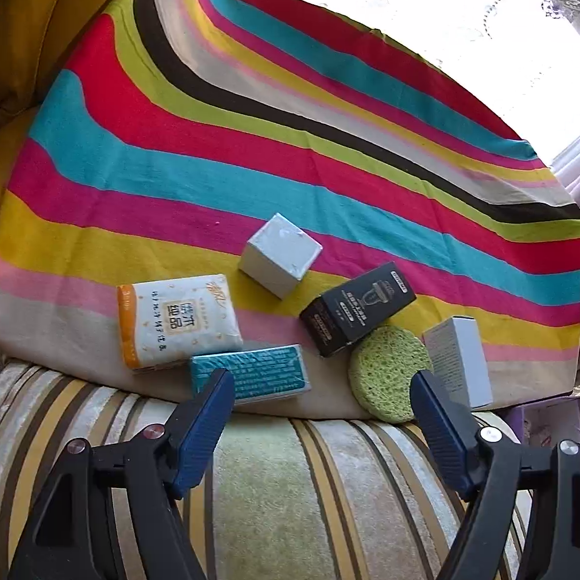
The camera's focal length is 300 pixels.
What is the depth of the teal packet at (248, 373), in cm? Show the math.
Physical size ≈ 3.1 cm
Opposite edges: (246, 350), (252, 403)
Apparent size = sqrt((252 - 246)^2 + (403 - 350)^2) = 53 px
Distance from the camera = focal length * physical size / apparent size = 300 * 3.1 / 53 = 17.5 cm
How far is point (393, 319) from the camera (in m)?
0.264
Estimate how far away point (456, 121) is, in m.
0.537
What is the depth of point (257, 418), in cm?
17.7
